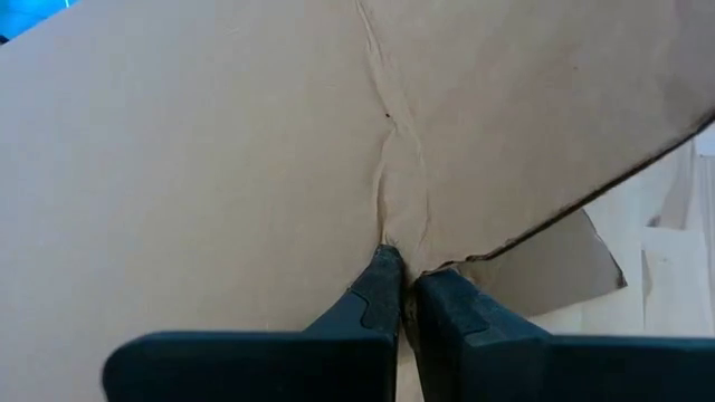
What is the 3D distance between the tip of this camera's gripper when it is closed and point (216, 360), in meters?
0.08

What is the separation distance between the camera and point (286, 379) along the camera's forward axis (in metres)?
0.04

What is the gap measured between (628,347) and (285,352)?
33 millimetres

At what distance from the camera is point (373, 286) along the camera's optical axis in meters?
0.08

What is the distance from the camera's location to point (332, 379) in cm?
3.6

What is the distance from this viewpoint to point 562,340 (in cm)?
3.5

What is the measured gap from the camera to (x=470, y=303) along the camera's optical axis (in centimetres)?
7.0

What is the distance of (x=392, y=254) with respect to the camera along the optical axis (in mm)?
100

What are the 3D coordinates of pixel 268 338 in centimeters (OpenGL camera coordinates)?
(-0.9, -1.3, -3.5)

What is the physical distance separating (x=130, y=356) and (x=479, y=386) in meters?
0.04

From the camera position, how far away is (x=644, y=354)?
0.04 m

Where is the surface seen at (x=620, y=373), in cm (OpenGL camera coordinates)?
(2.6, -1.7, -3.5)

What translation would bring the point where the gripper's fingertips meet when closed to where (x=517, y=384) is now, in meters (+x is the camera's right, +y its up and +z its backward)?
(0.007, 0.000, 0.071)

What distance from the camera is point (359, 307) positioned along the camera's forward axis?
0.07 metres

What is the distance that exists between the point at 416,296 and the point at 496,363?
3.5 cm

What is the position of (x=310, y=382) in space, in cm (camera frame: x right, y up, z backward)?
(-0.5, -1.8, -3.6)

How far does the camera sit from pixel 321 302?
177 mm

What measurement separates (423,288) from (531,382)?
0.143ft

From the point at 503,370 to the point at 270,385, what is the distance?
0.03m
